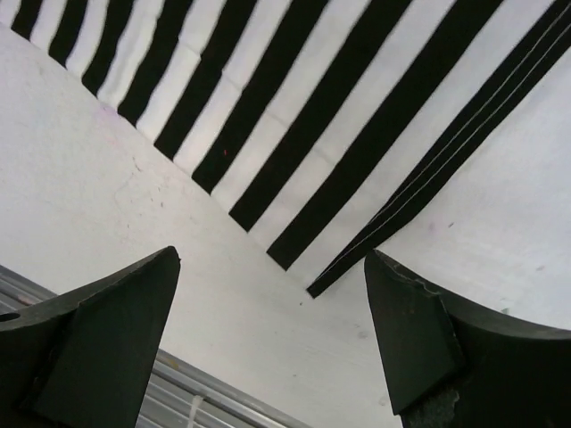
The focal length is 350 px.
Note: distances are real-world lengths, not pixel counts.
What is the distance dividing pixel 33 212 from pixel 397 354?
347mm

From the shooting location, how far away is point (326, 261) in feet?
0.782

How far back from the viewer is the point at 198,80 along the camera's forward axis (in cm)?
23.4

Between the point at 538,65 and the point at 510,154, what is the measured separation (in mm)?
45

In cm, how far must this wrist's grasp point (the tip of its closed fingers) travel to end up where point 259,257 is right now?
10.6

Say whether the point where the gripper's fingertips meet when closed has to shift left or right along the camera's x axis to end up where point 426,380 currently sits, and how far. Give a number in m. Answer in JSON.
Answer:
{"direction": "right", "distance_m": 0.041}

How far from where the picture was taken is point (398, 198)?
0.212 m

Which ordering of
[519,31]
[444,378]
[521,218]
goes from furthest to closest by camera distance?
[521,218], [519,31], [444,378]

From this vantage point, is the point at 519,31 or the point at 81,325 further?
the point at 519,31

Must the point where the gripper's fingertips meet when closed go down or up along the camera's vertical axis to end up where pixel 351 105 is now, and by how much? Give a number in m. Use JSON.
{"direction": "up", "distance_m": 0.084}

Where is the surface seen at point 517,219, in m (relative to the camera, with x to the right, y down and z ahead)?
(0.130, 0.000, 0.194)

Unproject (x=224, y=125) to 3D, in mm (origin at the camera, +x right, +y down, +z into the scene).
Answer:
(-42, -64, 237)

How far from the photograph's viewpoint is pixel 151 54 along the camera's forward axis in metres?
0.241

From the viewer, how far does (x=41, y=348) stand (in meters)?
0.067

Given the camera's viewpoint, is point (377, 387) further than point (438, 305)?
Yes

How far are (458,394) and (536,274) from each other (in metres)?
0.166

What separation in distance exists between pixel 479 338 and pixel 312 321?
0.198 metres

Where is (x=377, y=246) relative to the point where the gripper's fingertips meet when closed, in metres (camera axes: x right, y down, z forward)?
(0.065, 0.001, 0.074)

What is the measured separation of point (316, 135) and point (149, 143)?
0.128m

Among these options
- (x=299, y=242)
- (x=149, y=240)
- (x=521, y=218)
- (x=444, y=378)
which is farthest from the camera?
(x=149, y=240)

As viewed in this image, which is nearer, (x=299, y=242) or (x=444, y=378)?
(x=444, y=378)

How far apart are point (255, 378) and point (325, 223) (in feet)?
0.486

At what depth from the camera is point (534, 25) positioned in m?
0.170

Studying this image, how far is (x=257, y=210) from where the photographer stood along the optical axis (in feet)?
0.804

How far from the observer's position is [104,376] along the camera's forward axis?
9.0 centimetres

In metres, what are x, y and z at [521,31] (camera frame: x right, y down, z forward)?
(0.117, -0.094, 0.172)

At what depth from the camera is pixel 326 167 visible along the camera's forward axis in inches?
8.72
